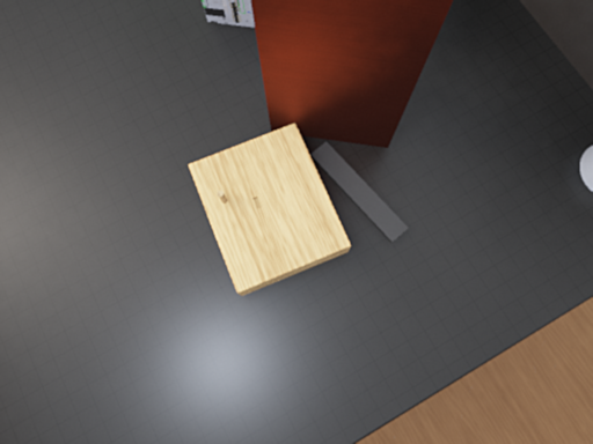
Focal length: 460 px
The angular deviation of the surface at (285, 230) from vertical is 90 degrees.
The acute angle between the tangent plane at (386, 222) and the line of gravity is 89 degrees.
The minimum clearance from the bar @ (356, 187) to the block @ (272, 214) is 0.5 centimetres.
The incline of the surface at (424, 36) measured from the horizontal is 90 degrees.
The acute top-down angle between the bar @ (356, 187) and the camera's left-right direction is 49 degrees.
